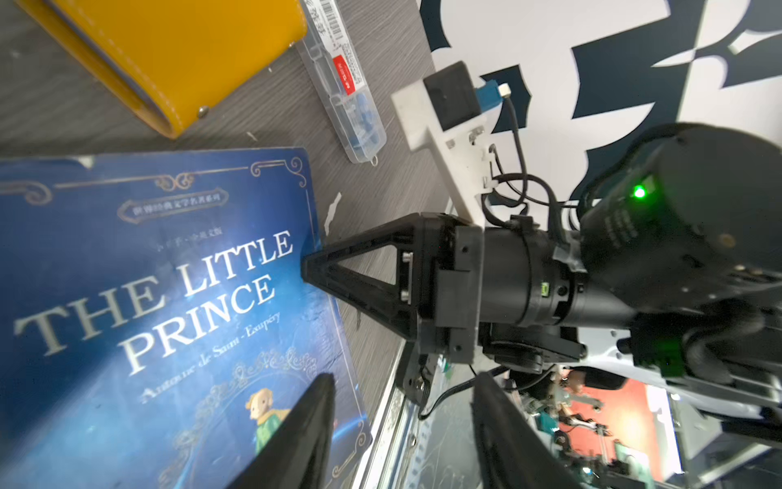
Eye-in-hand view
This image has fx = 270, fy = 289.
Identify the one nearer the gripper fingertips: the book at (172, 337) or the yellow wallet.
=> the book
